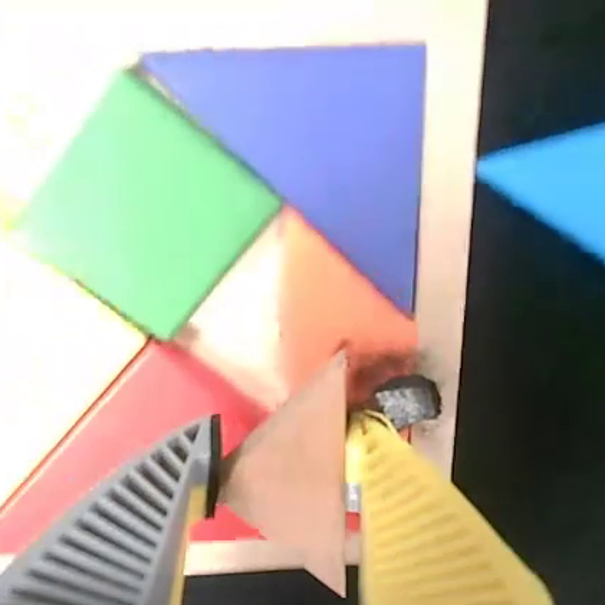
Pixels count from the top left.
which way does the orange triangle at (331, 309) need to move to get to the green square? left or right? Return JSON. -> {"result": "left"}
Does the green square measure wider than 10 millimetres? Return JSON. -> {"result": true}
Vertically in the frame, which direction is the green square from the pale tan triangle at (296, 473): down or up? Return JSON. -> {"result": "up"}
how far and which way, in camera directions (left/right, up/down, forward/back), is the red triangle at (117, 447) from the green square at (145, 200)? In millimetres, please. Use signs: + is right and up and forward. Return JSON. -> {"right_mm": -9, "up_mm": -48, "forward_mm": 17}
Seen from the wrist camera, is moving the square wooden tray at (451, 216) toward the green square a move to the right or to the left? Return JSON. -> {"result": "left"}
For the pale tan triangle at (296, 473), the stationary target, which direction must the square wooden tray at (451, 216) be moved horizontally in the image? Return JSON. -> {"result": "left"}
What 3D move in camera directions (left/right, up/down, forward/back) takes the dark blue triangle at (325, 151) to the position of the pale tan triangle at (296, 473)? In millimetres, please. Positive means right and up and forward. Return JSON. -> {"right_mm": -5, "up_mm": -54, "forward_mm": -4}
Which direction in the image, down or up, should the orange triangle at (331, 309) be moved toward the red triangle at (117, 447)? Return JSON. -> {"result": "down"}
